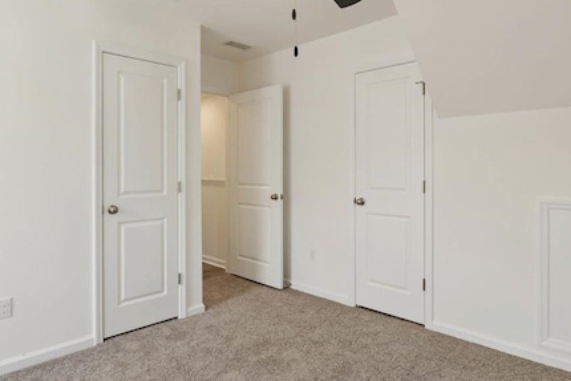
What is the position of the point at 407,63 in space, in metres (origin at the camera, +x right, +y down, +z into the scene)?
(0.95, -1.02, 3.11)

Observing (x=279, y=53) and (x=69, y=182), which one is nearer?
(x=69, y=182)

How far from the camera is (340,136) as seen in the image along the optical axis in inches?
142

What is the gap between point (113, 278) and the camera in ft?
9.20

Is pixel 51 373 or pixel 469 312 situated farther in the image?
pixel 469 312

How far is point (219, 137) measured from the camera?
4.88 metres

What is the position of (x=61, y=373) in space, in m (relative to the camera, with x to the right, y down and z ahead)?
(-1.34, 1.08, 2.34)

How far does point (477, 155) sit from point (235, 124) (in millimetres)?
2461

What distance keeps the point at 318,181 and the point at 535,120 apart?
180 cm

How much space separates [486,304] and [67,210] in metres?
2.93

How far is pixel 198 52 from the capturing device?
3.24 metres

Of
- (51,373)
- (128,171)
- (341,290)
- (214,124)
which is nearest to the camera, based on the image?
(51,373)

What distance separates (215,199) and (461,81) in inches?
125

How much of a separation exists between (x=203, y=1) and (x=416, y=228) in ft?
7.78

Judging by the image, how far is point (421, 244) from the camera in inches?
125

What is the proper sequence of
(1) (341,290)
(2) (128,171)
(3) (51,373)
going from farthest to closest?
1. (1) (341,290)
2. (2) (128,171)
3. (3) (51,373)

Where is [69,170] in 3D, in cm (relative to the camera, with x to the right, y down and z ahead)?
(-145, -14, 253)

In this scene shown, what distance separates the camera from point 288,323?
10.4 ft

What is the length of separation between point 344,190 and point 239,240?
4.68 ft

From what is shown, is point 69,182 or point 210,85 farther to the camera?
point 210,85

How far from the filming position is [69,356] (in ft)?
8.36

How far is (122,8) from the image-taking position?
2730mm

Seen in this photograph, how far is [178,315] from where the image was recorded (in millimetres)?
3194
